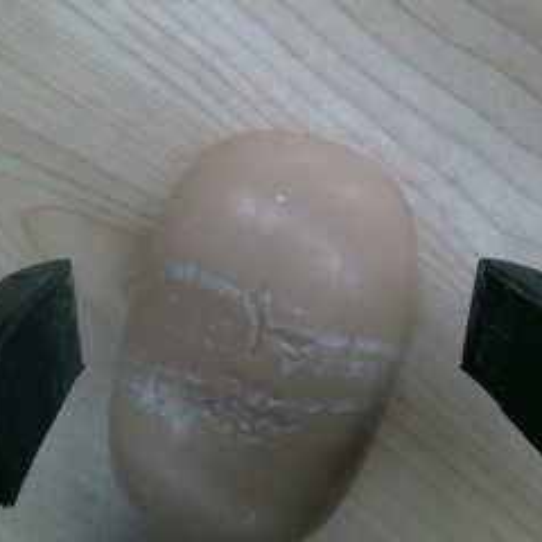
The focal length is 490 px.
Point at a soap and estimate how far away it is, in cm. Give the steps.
Pixel: (265, 344)
Edge pixels: (132, 307), (394, 377)
Size in the image = sqrt((394 - 132)^2 + (377 - 307)^2) = 271 px
Actual size: about 4.6 cm
Depth = focal length * actual size / size in the image = 490 * 4.6 / 271 = 8.3 cm
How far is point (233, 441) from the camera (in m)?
0.080
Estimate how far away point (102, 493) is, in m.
0.125
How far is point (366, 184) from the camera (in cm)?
8.3
